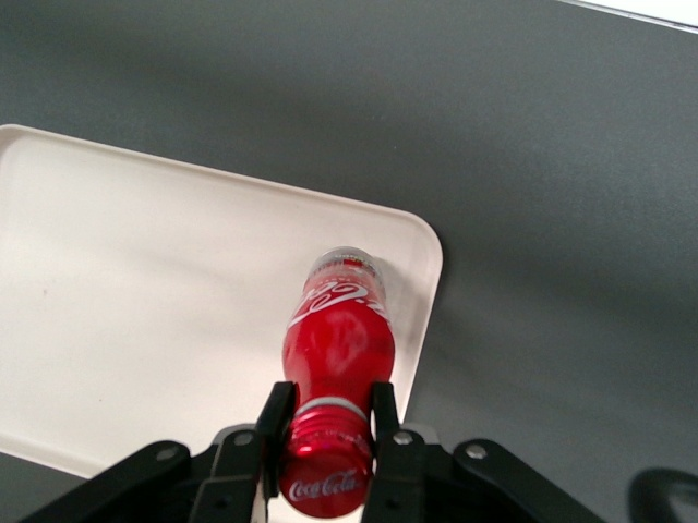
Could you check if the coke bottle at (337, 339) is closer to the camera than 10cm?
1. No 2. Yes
1
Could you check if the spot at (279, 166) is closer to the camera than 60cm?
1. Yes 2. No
1
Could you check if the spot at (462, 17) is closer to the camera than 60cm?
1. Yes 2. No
1
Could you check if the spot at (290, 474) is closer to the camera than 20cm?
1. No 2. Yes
2
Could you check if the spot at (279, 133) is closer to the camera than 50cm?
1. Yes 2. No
1
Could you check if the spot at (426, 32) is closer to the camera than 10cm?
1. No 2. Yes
1
